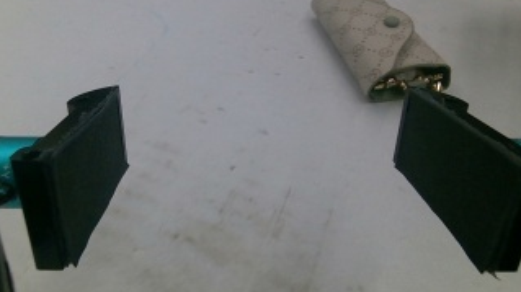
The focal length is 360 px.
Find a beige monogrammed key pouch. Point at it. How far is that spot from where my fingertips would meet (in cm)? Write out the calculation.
Where the fingertips would meet: at (259, 126), depth ≈ 11.4 cm
Beige monogrammed key pouch: at (392, 62), depth ≈ 22.0 cm
Forward = object depth − fingertip depth = 22.0 − 11.4 = 10.6 cm
Right of the fingertips ≈ 9.3 cm
Down from the fingertips ≈ -3.2 cm
Straight-line distance = √(forward² + right² + down²) = √(10.6² + 9.3² + (-3.2)²) = 14.5 cm
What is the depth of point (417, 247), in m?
0.168
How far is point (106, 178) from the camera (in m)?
0.092
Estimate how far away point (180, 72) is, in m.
0.254
